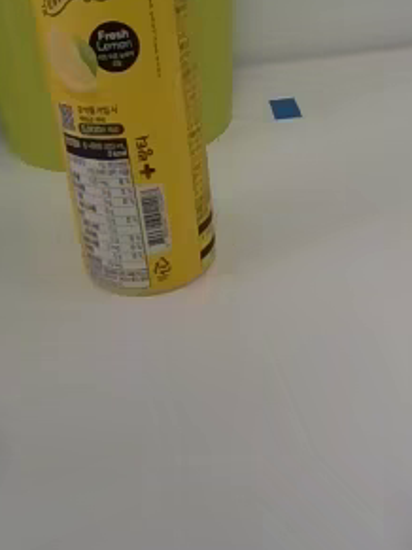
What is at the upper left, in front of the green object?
It is a yellow drink container with a lemon on its label.
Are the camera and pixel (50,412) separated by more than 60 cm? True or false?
false
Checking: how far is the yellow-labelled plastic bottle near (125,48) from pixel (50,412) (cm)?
14.1 cm
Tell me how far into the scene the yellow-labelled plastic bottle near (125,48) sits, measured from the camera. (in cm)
27.4 cm
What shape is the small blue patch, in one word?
Square
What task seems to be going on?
Possibly reaching for a drink container
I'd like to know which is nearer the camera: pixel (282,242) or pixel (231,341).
pixel (231,341)
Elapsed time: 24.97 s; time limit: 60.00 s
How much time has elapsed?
The elapsed time is 24.97 s.
